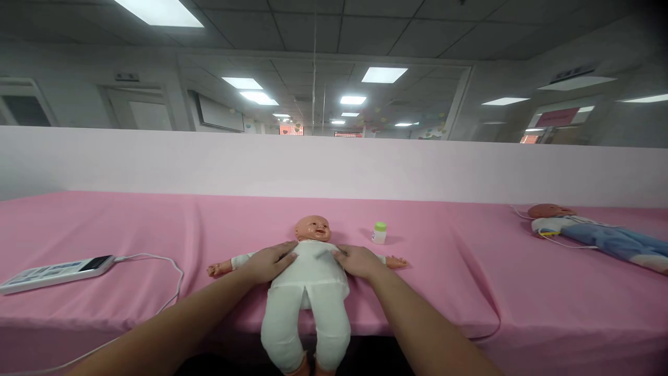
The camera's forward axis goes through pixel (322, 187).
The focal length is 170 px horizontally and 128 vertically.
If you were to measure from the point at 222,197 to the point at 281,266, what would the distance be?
2.612 feet

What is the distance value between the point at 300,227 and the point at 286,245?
0.251 ft

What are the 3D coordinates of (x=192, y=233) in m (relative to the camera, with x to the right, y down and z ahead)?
(-0.482, 0.225, 0.617)

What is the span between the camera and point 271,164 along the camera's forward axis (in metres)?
1.015

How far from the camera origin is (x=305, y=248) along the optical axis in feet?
1.505

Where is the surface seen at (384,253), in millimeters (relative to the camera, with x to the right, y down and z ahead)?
(191, 270, 513)

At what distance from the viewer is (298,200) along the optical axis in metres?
1.103

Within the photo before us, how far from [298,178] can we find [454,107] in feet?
8.985

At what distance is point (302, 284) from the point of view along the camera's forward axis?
0.343 meters

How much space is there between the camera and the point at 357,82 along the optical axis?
2.630 meters

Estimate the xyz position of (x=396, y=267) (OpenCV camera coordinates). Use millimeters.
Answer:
(199, 289, 452)

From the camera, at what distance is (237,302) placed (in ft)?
1.059

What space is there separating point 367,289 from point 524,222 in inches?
40.64

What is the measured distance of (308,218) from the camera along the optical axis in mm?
550

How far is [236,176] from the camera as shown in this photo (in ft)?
3.308

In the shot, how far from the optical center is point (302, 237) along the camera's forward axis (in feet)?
1.622

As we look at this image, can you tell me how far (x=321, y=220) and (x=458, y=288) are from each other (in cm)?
39.9
